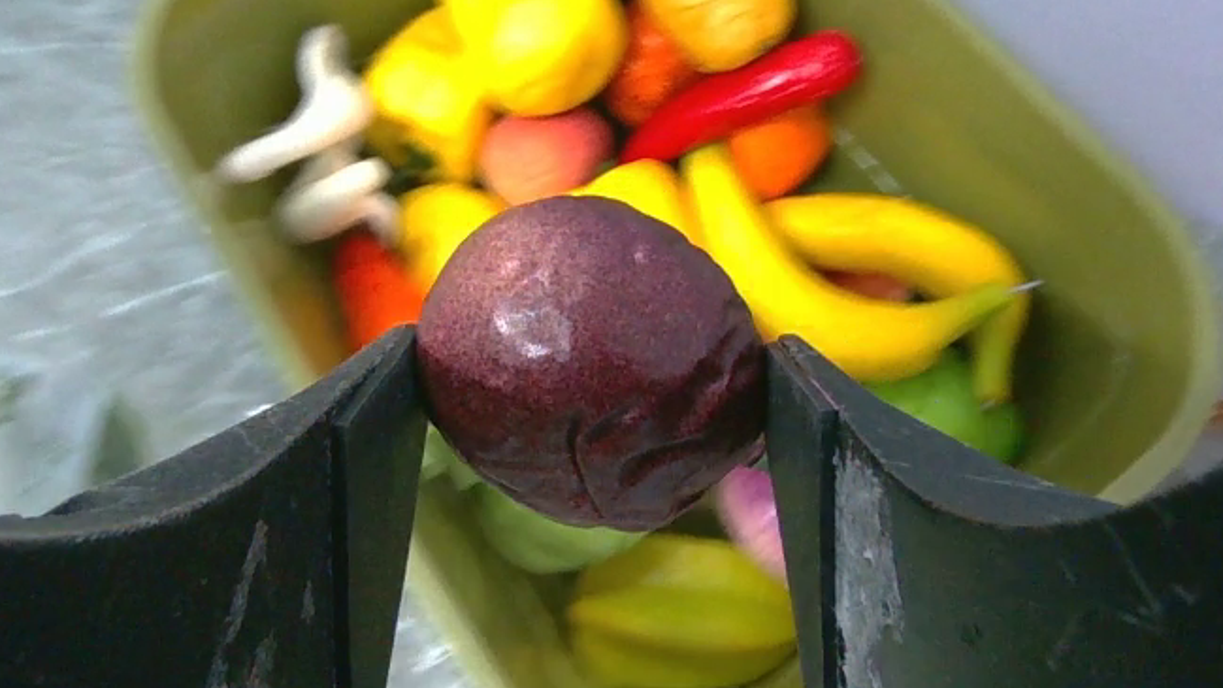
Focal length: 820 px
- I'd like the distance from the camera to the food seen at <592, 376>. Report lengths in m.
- 0.125 m
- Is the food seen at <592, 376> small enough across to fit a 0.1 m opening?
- yes
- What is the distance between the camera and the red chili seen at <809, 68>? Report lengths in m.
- 0.359 m
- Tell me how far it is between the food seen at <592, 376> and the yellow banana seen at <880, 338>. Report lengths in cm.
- 23.7 cm
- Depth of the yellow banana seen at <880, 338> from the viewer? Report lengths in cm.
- 33.5 cm
